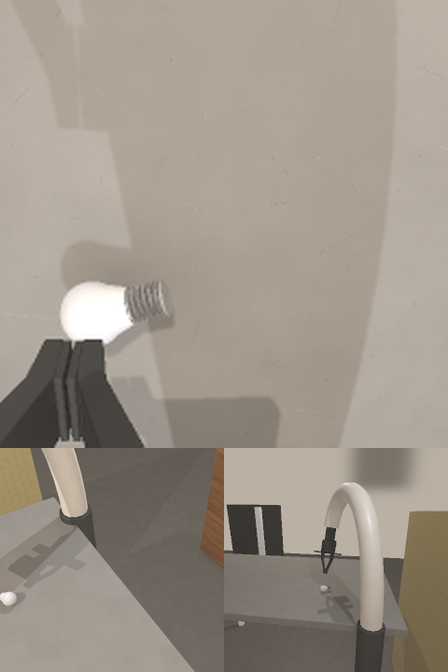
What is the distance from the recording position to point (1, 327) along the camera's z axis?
23.5 cm

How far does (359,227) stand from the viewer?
21.5 cm

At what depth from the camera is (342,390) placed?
0.822 ft

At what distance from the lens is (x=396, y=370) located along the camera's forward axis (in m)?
0.246

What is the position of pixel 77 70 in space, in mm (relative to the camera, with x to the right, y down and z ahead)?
(-57, -65, 188)

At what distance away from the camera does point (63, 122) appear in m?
0.196

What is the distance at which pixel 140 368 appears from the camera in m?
0.245

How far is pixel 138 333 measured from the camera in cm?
23.6

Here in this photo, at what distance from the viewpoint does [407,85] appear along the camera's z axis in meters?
0.191

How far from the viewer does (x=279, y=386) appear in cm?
24.9
